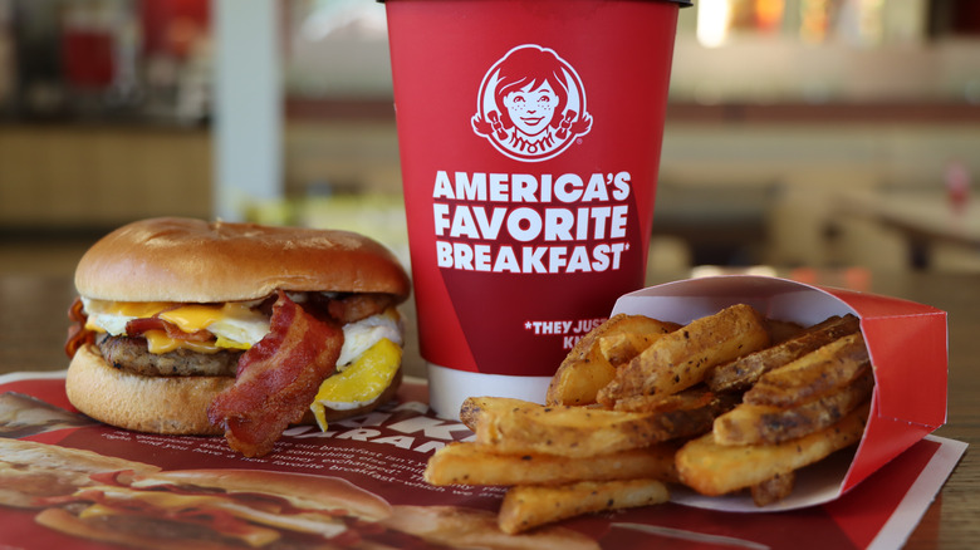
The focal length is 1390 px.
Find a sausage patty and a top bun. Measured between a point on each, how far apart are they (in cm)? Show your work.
Sausage patty: at (166, 361), depth: about 45.2 cm
Top bun: at (231, 263), depth: about 44.3 cm
Offset in the image plane: about 3.9 cm
Depth offset = 45.2 - 44.3 = 0.9 cm
Straight-line distance = sqrt(offset in the image plane^2 + depth offset^2) = sqrt(3.9^2 + 0.9^2) = 4.0 cm
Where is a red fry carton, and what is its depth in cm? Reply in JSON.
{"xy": [888, 350], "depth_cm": 38.2}
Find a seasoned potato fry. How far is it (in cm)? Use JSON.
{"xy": [545, 465], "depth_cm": 36.1}
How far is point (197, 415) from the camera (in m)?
0.442
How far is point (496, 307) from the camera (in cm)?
44.4
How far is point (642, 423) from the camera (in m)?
0.358
